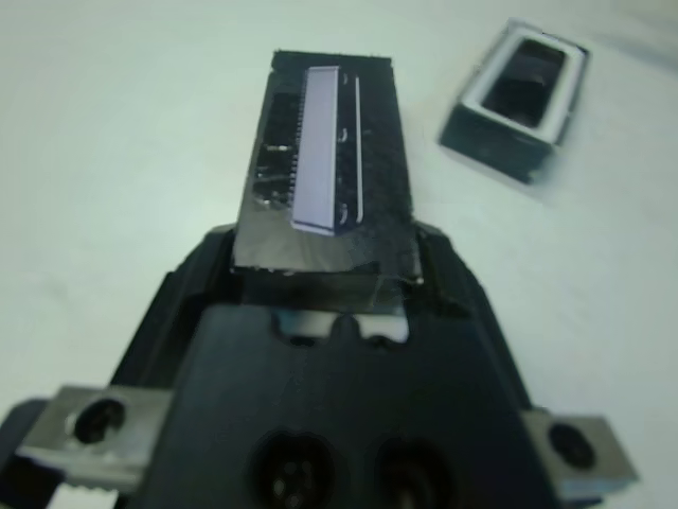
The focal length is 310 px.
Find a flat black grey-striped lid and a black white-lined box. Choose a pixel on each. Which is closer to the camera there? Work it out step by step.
Flat black grey-striped lid: pixel (327, 158), depth ≈ 10.5 cm
Black white-lined box: pixel (516, 97), depth ≈ 15.0 cm
Depths: 10.5 < 15.0
Answer: flat black grey-striped lid
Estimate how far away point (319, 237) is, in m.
0.091
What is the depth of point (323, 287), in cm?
9.1
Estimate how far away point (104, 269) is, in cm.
11.8
